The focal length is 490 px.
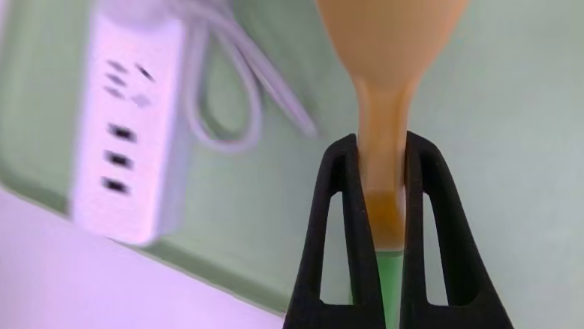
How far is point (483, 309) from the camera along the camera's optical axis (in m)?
0.071

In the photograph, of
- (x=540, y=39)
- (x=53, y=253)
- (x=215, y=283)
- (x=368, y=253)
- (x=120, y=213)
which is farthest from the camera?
(x=53, y=253)

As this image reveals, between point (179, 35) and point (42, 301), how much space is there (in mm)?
200

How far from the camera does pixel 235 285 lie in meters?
0.284

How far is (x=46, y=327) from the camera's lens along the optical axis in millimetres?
323

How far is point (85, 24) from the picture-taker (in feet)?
0.919

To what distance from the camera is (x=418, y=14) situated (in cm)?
8.6

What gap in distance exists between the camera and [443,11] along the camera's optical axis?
0.085m

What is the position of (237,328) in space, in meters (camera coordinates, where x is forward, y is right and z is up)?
(0.295, -0.032, -0.099)

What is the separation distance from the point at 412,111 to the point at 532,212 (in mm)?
83

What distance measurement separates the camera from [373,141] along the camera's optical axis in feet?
0.331

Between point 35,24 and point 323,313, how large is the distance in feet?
0.912

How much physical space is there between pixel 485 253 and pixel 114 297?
0.223 meters

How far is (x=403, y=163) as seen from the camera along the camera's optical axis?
4.07 inches

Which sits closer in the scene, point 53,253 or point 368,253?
point 368,253

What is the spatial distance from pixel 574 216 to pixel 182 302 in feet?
0.749

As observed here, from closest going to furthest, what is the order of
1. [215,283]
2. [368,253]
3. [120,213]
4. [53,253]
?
[368,253] → [120,213] → [215,283] → [53,253]

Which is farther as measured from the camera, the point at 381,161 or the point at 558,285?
the point at 558,285

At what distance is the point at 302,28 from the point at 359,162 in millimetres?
166

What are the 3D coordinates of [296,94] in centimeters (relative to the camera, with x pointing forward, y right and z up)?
(26.1, 0.3, 3.7)

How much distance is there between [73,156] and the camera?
0.970ft

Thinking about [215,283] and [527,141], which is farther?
[215,283]

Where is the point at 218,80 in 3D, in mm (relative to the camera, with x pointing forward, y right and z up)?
(269, -39, 45)
